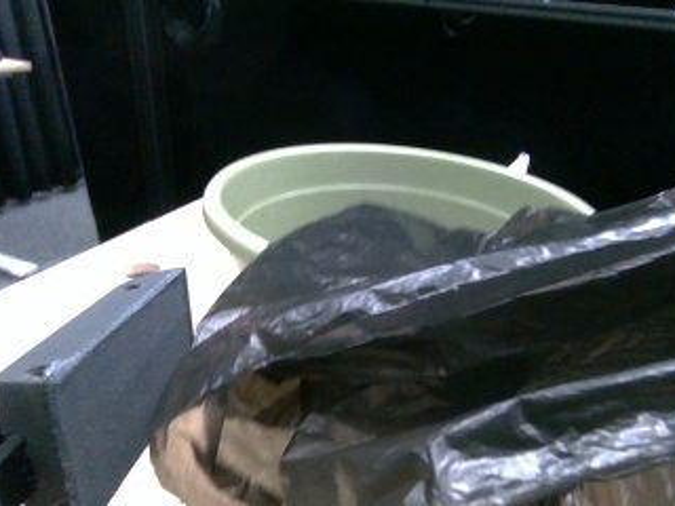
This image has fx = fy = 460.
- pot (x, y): 349,184
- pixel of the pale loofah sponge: Pale loofah sponge not visible
